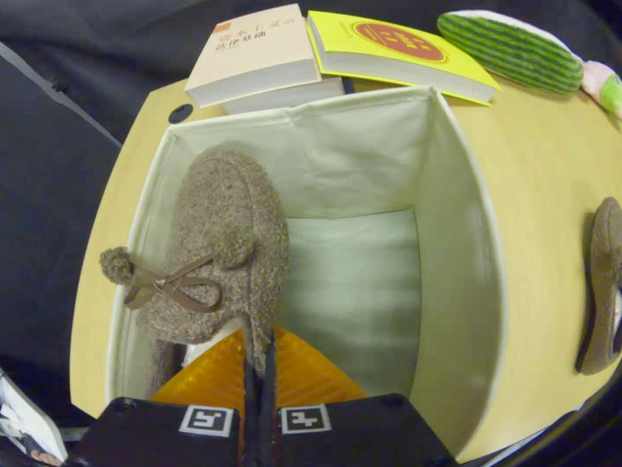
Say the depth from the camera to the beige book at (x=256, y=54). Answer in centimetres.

29.0 cm.

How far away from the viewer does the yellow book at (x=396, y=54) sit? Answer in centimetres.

27.7 cm.

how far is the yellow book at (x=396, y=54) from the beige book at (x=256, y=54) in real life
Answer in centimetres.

17.6 cm.

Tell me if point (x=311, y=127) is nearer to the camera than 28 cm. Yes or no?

Yes.

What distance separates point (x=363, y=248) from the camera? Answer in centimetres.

28.4 cm.

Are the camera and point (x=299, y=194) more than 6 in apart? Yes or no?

Yes.

